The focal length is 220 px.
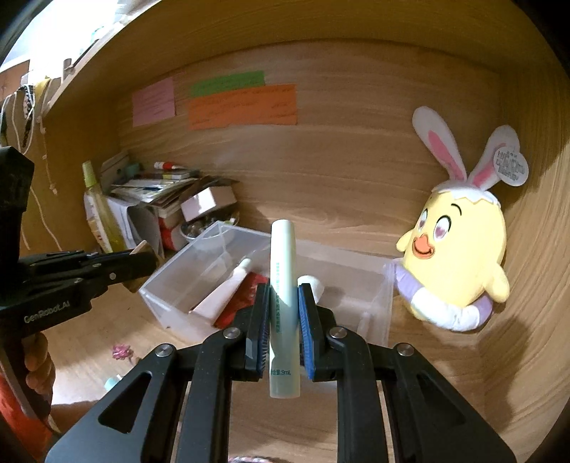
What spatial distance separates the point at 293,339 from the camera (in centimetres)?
10.2

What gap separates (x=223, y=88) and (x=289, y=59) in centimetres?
11.9

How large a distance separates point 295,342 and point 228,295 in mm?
180

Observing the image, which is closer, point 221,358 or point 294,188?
point 221,358

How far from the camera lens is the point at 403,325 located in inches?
9.50

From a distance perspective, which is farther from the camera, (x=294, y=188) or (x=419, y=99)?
(x=294, y=188)

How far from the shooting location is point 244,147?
0.35m

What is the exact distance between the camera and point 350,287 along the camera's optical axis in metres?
0.29

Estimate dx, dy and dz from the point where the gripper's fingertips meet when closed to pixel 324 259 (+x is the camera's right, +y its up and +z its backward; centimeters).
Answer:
(5.5, 0.8, -15.0)

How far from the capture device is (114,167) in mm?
379

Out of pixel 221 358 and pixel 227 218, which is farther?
pixel 227 218

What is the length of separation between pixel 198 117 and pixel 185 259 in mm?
256

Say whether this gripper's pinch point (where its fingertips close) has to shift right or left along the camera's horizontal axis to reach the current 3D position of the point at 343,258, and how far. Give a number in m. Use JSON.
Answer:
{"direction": "right", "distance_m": 0.078}

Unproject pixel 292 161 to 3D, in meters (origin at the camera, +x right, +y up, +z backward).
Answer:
(0.019, 0.119, -0.334)

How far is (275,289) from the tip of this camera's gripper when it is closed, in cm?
1.6

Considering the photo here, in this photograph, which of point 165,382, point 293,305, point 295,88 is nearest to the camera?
point 165,382

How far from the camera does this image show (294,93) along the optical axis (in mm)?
272

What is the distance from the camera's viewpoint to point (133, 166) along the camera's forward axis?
42.1 cm

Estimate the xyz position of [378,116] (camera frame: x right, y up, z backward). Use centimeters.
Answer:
(13.6, 16.7, -25.1)

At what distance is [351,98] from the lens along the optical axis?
9.86 inches

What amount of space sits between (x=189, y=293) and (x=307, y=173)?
25.4 cm

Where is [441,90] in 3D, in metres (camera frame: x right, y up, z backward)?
(0.221, 0.201, -0.189)

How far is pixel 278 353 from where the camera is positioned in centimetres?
9.8

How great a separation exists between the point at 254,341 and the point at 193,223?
330 mm

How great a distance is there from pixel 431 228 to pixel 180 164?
1.475ft

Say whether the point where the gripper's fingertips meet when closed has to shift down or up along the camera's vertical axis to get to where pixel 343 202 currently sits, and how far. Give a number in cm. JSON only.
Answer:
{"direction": "up", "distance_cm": 9.2}

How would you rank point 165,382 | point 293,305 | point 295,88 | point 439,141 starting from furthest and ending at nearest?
1. point 295,88
2. point 439,141
3. point 293,305
4. point 165,382
